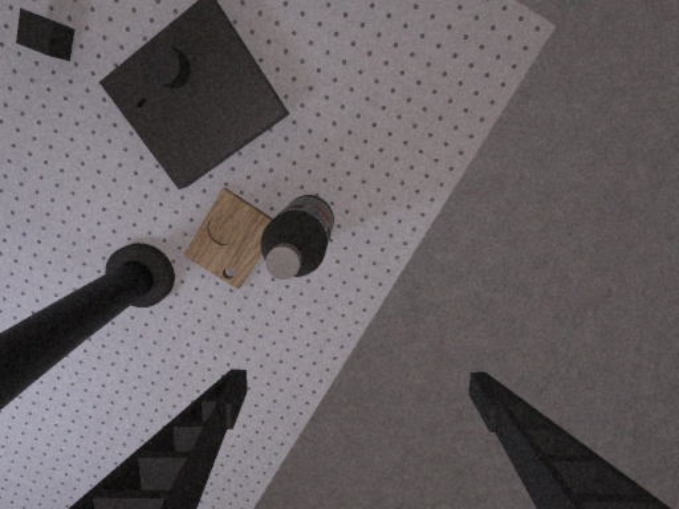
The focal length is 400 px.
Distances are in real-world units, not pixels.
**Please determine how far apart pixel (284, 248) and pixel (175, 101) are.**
26.1 cm

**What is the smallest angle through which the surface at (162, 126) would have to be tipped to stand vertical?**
90°

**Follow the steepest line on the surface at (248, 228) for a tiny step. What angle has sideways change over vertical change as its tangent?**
90°

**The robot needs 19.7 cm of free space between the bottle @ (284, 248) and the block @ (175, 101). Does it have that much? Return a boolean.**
false

